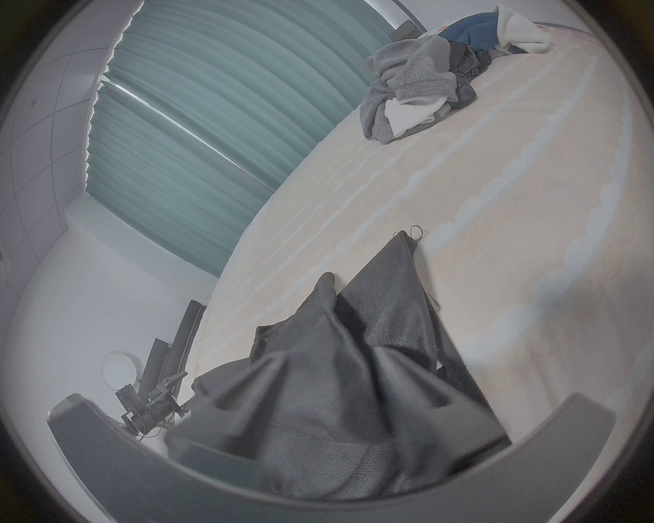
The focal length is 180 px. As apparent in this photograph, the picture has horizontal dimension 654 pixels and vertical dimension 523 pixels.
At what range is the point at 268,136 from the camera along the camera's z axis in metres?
1.214

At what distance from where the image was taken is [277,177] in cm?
147.1

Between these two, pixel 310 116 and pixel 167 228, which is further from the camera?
pixel 167 228

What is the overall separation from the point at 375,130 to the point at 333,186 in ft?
0.447

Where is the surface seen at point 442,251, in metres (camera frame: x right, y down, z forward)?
(0.081, -0.007, 0.110)

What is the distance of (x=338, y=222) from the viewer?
9.47 inches

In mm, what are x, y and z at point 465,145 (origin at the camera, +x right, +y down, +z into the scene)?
(141, -119, 131)

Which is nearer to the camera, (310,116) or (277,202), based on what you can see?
(277,202)

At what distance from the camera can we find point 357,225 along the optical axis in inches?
8.01

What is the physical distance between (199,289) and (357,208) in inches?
102.19

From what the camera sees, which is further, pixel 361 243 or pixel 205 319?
pixel 205 319

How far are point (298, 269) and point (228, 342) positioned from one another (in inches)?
10.24

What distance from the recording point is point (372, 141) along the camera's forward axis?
319 millimetres

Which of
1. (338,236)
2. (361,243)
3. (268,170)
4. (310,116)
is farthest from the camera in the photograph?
(268,170)

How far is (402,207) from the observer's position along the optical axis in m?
0.162

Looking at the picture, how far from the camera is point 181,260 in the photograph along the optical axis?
2.044 metres

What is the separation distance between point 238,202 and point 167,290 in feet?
5.025

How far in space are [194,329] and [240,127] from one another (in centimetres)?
224.2

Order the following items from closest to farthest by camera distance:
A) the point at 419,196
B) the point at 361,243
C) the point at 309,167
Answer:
the point at 419,196 < the point at 361,243 < the point at 309,167

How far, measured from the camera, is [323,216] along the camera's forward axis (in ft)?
0.964

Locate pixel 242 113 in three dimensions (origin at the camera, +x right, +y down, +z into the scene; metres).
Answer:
(-0.669, -1.172, 1.051)

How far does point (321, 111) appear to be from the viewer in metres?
1.106

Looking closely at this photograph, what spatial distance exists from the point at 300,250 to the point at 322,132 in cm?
137.6
